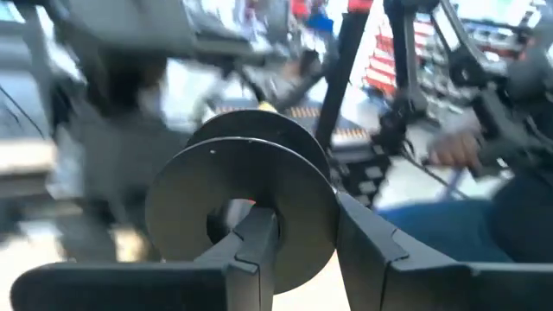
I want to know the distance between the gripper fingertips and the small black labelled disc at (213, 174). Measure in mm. 39
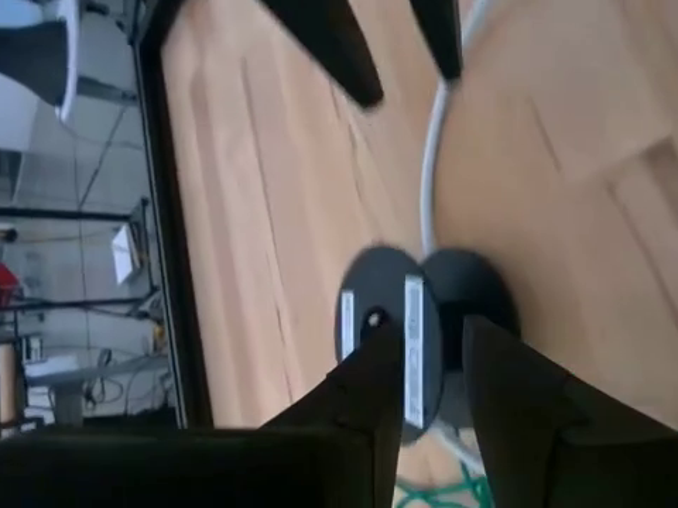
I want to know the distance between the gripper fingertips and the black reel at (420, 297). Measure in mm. 28
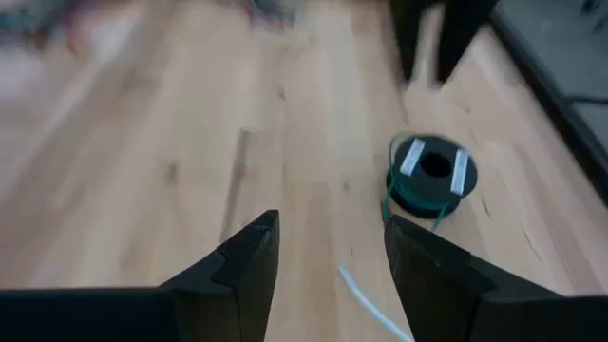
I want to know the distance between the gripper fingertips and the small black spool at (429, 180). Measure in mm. 165
